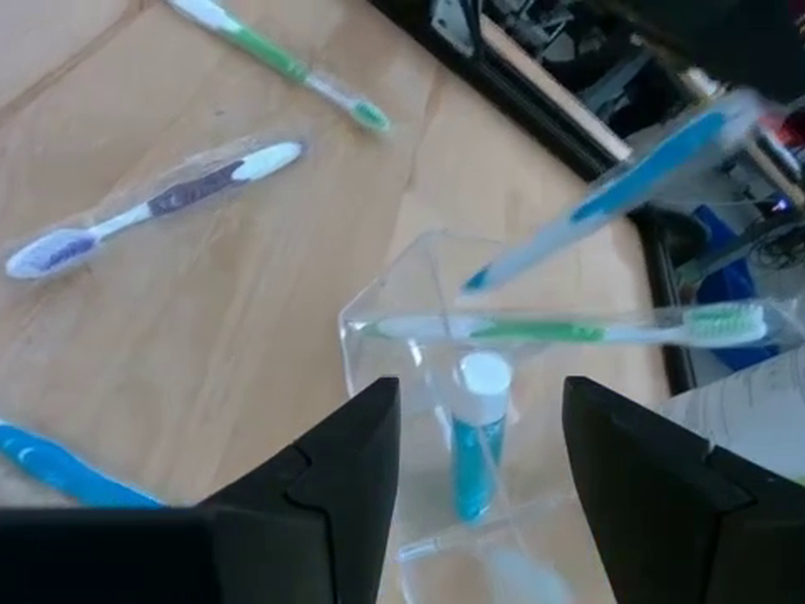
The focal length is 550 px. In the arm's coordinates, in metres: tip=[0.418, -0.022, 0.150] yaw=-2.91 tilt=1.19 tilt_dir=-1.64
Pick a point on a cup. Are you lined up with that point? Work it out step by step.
Cup: at (376, 336)
Going straight down, the gripper lands at: (215, 570)
Offset right in the image ~ 0.051 m
Offset up in the image ~ 0.126 m
Image right, in the arm's axes = (cos(yaw), sin(yaw)) = (cos(-2.91), sin(-2.91)) = (-0.973, -0.230)
Image up, in the arm's axes = (-sin(yaw), cos(yaw)) = (0.230, -0.973)
Move = offset right * image right + offset up * image up = 0.051 * (-0.973, -0.230) + 0.126 * (0.230, -0.973) = (-0.021, -0.134) m
Target = tip + move = (0.418, -0.022) + (-0.021, -0.134) = (0.397, -0.156) m
Distance to move = sqrt((-0.021)**2 + (-0.134)**2) = 0.136 m
Lined up (within 0.02 m)? 0.136 >= 0.02, so no
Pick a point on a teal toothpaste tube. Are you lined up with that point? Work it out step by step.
Teal toothpaste tube: at (475, 445)
Going straight down, the gripper lands at: (215, 570)
Offset right in the image ~ 0.076 m
Offset up in the image ~ 0.050 m
Image right, in the arm's axes = (cos(yaw), sin(yaw)) = (cos(-2.91), sin(-2.91)) = (-0.973, -0.230)
Image up, in the arm's axes = (-sin(yaw), cos(yaw)) = (0.230, -0.973)
Move = offset right * image right + offset up * image up = 0.076 * (-0.973, -0.230) + 0.050 * (0.230, -0.973) = (-0.062, -0.066) m
Target = tip + move = (0.418, -0.022) + (-0.062, -0.066) = (0.356, -0.088) m
Distance to move = sqrt((-0.062)**2 + (-0.066)**2) = 0.091 m
Lined up (within 0.02 m)? 0.091 >= 0.02, so no
